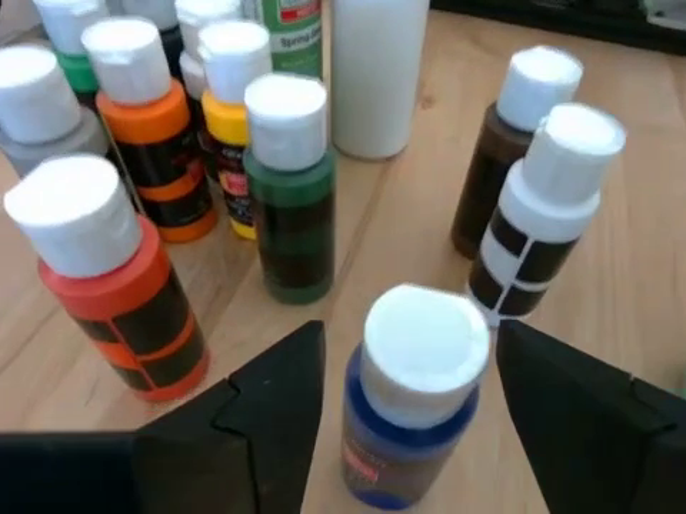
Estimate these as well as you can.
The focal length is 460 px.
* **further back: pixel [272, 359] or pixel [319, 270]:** pixel [319, 270]
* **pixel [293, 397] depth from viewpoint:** 3.1 inches
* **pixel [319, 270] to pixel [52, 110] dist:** 4.4 inches
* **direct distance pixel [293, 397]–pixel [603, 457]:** 1.9 inches
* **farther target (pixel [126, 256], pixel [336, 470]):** pixel [336, 470]
